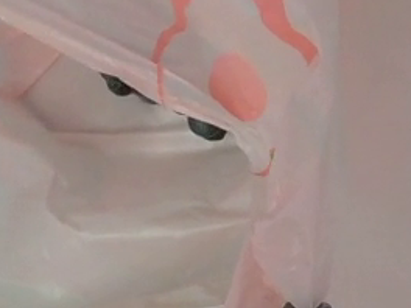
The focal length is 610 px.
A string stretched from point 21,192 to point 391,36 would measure 231 mm.
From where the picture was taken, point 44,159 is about 387 mm away.
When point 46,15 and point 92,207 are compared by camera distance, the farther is point 92,207.
